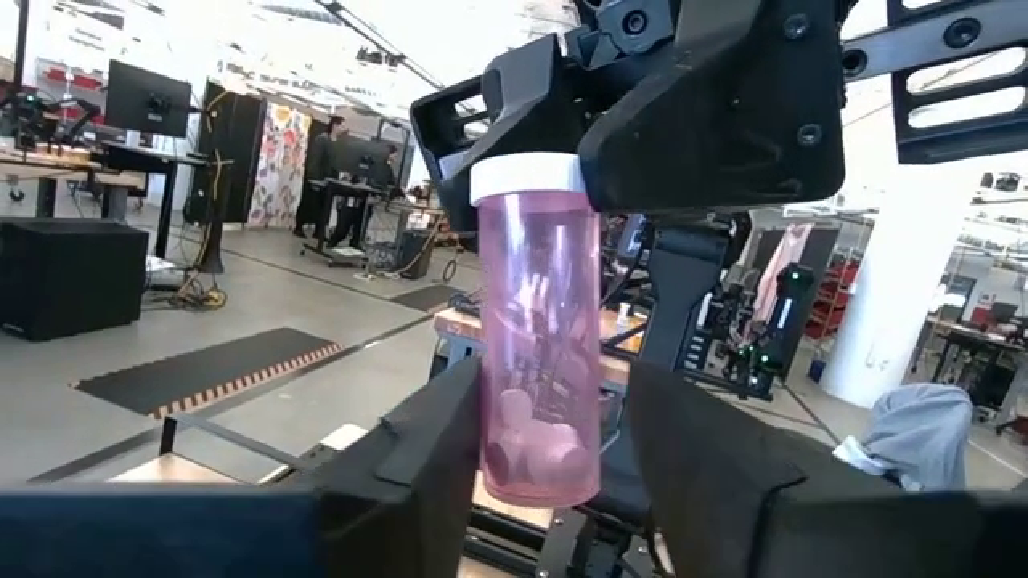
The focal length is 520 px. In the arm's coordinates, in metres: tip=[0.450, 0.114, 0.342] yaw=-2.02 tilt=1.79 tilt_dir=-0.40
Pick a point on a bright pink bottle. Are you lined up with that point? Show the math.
Bright pink bottle: at (540, 336)
Where the gripper would land if it went straight down: (565, 384)
Error right in the image ≈ -0.008 m
Error up in the image ≈ -0.005 m, after correcting for the viewing angle (in raw pixels, the point is above the landing spot)
Image right, in the arm's axes = (cos(yaw), sin(yaw)) = (cos(-2.02), sin(-2.02)) = (-0.434, -0.901)
Image up, in the arm's axes = (-sin(yaw), cos(yaw)) = (0.901, -0.434)
Move = error right × image right + error up × image up = -0.008 × (-0.434, -0.901) + (-0.005) × (0.901, -0.434) = (-0.001, 0.009) m
New position = tip + move = (0.450, 0.114) + (-0.001, 0.009) = (0.449, 0.123) m
Length of the move = √((-0.001)² + 0.009²) = 0.009 m
Lined up (within 0.02 m)? 0.009 < 0.02, so yes
